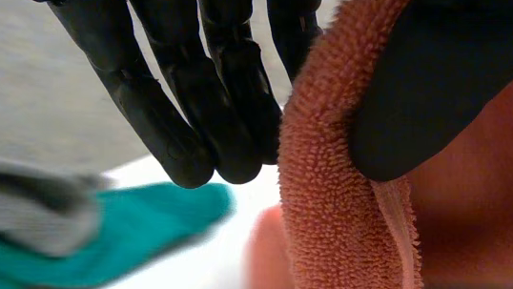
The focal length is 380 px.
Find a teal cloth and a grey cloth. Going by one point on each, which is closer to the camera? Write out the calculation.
Teal cloth: at (118, 232), depth ≈ 30.7 cm
Grey cloth: at (27, 207), depth ≈ 25.2 cm
Compare the depths: 25.2 < 30.7
Closer: grey cloth
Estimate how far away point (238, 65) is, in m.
0.131
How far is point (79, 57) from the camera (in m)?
0.519
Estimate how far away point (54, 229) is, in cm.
26.6
